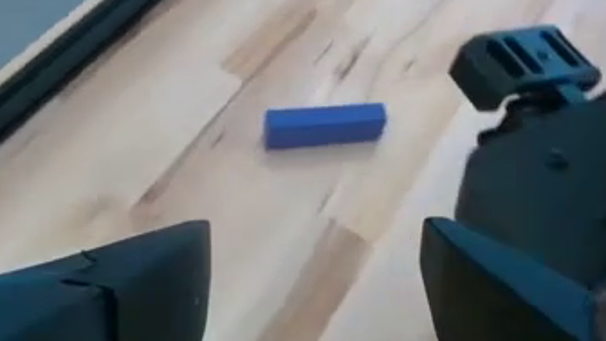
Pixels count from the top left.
Q1. Find the left/right offset of the blue block near x=341, y=123 relative to the tips of the gripper.
A1. Roughly 4 cm to the right for the blue block near x=341, y=123.

Q2. From the camera, how far is the blue block near x=341, y=123?
A2. 37 cm or so.

